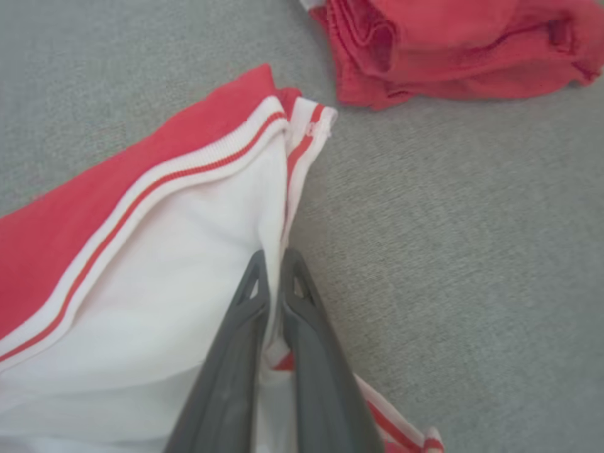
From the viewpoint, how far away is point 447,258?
0.140 metres

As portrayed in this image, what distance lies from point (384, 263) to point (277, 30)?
14.8 cm

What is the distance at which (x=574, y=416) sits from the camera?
0.399ft

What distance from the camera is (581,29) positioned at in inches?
5.49

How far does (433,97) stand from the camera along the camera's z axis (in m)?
0.167

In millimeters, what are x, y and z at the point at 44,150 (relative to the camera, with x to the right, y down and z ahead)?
(-137, -41, 158)

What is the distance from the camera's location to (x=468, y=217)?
0.146 metres

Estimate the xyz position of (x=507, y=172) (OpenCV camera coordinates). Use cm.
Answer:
(9.9, -2.6, 15.4)

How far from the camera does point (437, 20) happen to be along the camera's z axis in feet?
0.390

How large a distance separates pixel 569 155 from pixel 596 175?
16mm

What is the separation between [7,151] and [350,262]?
190 millimetres

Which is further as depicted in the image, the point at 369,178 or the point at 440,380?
the point at 369,178

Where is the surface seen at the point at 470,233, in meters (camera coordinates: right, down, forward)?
(0.077, 0.003, 0.144)

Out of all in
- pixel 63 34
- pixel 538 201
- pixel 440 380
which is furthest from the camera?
pixel 63 34

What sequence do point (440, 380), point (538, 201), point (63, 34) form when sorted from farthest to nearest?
point (63, 34) > point (538, 201) > point (440, 380)

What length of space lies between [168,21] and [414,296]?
21.2 cm

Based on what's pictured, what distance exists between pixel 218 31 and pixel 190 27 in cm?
1.8

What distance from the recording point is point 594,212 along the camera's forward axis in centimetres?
14.9

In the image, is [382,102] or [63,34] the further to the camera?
[63,34]

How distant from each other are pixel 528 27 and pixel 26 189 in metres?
0.245

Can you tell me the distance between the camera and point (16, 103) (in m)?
0.170

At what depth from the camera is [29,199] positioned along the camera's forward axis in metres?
0.147

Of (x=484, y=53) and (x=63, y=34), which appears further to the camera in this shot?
(x=63, y=34)
